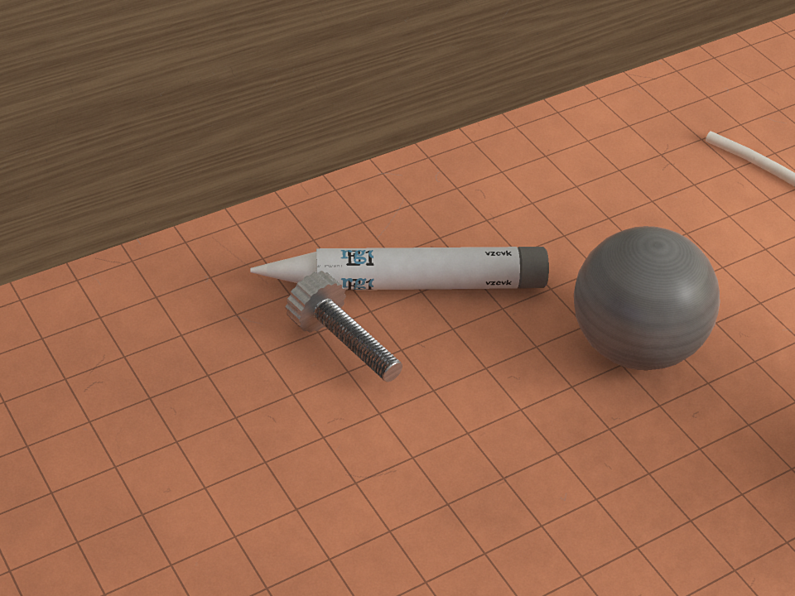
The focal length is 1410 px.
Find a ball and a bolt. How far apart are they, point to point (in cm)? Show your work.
Ball: pixel (647, 298), depth ~ 52.9 cm
Bolt: pixel (326, 311), depth ~ 56.1 cm
Difference across the image ~ 12.2 cm
Depth difference = 56.1 - 52.9 = 3.2 cm
Distance = sqrt(difference across the image**2 + depth difference**2) = sqrt(12.2**2 + 3.2**2) = 12.6 cm
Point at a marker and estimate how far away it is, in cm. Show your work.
Position in the image: (419, 267)
Edges: (250, 270), (548, 267)
Span in the image = sqrt((548 - 250)**2 + (270 - 267)**2) = 298 px
True span ~ 12.4 cm
Distance = focal length * true span / span in the image = 1410 * 12.4 / 298 = 58.7 cm
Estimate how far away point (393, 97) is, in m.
1.728
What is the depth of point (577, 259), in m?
0.613
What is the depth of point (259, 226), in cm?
61.8
